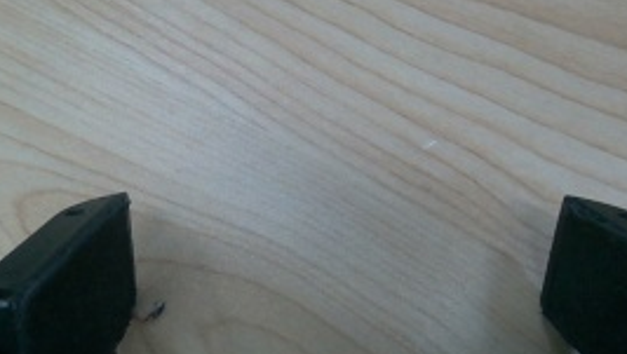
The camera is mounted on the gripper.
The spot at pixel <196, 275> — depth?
Its depth is about 10.3cm.
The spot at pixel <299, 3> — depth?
Its depth is about 14.3cm.
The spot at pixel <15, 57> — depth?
Its depth is about 13.0cm.
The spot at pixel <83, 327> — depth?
Its depth is about 7.0cm.
